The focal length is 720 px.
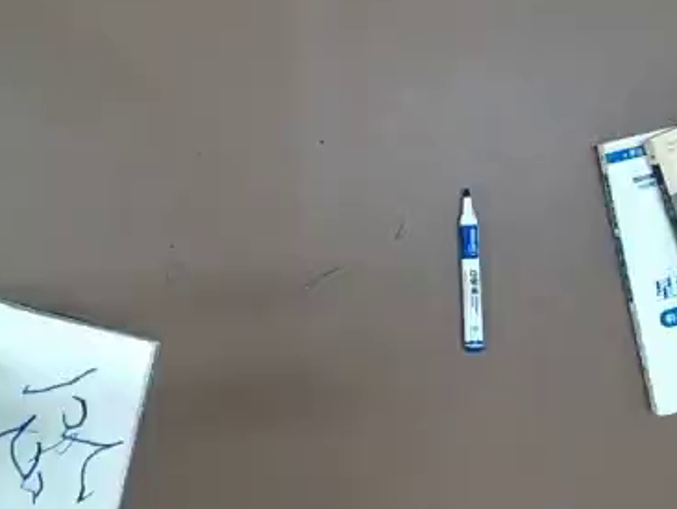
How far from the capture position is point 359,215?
0.605 meters

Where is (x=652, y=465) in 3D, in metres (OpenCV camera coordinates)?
(0.274, 0.185, 0.609)

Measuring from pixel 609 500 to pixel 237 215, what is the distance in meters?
0.407

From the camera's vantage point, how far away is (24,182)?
0.612 meters

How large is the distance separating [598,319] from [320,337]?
23.8cm

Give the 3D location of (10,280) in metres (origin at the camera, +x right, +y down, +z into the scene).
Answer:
(-0.278, 0.022, 0.618)

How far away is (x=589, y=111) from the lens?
59.1cm

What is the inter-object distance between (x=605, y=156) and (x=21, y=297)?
19.86 inches

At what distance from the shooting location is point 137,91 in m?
0.603

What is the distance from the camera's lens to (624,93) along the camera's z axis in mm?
589

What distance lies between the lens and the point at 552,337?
1.984 ft

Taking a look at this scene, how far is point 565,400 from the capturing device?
1.994 feet

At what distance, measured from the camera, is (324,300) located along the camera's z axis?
61.0cm

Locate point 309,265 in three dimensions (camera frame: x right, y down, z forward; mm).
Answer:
(-24, 10, 609)

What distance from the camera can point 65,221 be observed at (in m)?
0.613

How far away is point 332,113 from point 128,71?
172mm

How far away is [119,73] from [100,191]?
99mm

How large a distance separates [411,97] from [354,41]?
66mm
